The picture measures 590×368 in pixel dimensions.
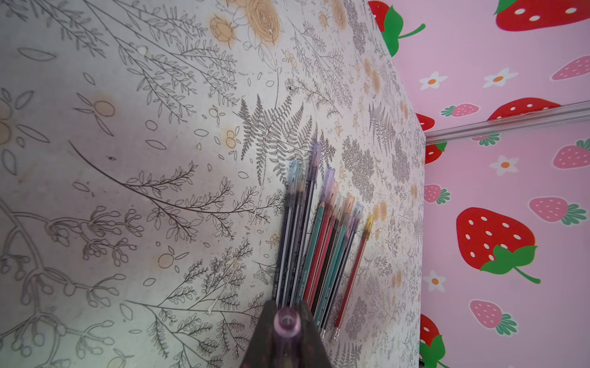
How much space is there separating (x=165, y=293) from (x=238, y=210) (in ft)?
0.233

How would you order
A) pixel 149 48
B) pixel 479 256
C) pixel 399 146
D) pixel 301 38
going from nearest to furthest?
pixel 149 48, pixel 301 38, pixel 399 146, pixel 479 256

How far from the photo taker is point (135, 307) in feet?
0.393

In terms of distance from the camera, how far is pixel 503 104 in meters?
0.586

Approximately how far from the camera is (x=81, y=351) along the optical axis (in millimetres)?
103

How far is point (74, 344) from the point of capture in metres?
0.102

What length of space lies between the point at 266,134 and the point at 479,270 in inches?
29.74

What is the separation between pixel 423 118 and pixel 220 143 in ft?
2.481

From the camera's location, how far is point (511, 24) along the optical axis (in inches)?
16.07

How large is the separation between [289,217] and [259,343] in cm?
14.4

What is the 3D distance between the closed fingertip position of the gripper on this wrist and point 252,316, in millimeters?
101

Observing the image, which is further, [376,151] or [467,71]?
[467,71]

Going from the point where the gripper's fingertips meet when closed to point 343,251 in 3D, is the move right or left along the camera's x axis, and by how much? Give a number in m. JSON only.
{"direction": "right", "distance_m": 0.074}

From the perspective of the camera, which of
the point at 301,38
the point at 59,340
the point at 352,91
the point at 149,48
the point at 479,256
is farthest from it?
the point at 479,256

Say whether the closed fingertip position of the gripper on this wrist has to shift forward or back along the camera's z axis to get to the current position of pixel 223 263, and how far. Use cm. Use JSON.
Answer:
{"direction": "forward", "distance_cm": 6.5}

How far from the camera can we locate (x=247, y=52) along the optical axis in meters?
0.183

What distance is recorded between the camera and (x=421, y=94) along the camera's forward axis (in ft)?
1.963

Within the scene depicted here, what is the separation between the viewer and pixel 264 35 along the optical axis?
0.197m

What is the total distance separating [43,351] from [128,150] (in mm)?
97

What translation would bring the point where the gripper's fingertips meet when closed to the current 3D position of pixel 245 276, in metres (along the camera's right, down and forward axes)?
(-0.036, 0.017, 0.079)

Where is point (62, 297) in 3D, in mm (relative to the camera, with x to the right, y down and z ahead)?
(-109, 48, 99)

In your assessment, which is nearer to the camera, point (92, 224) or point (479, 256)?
point (92, 224)

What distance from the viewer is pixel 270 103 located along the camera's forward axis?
0.659 feet

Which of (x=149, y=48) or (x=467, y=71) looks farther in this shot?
(x=467, y=71)

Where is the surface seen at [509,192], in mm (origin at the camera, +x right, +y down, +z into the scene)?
(644, 4, 600)

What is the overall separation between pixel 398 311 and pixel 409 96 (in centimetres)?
55.2

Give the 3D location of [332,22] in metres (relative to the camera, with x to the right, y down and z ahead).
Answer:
(0.063, -0.222, 0.290)
